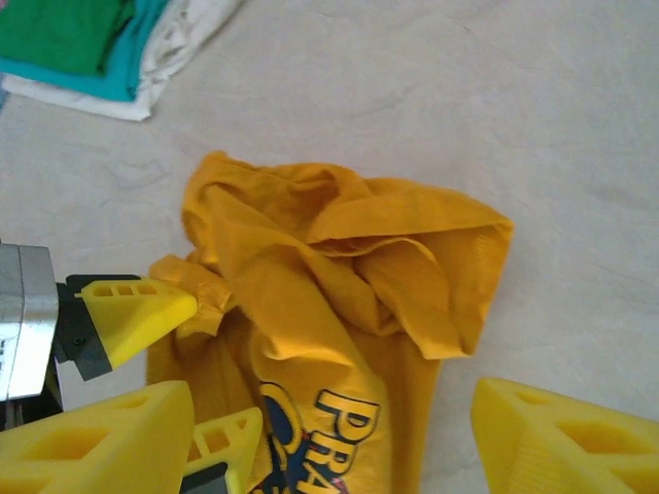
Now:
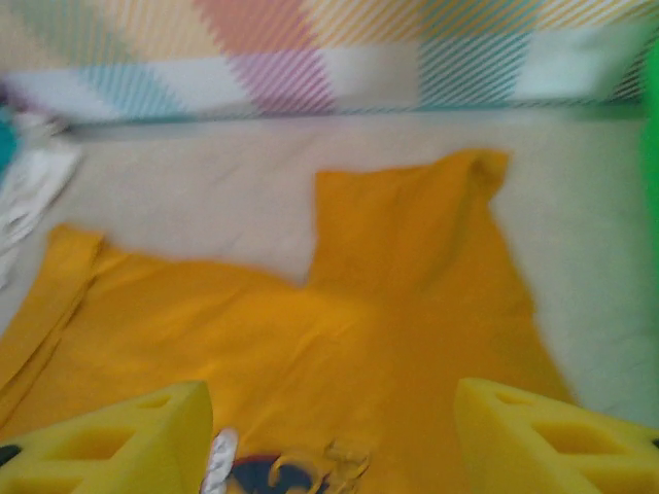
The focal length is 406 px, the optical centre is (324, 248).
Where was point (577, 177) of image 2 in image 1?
out of view
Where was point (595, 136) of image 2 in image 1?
out of view
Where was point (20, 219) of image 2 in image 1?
[174, 51]
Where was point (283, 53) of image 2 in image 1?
out of view
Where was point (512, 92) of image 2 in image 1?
out of view
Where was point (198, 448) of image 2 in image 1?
on the gripper
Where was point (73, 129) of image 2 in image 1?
out of view
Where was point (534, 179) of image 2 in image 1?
out of view
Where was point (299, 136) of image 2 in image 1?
out of view
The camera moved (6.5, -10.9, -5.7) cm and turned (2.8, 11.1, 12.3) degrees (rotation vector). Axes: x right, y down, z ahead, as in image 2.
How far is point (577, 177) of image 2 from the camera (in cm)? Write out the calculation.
Match in image 1: out of view, so can't triangulate
Estimated depth ≈ 35.3 cm
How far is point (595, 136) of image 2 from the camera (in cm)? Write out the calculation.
Match in image 1: out of view, so can't triangulate
Estimated depth ≈ 35.9 cm
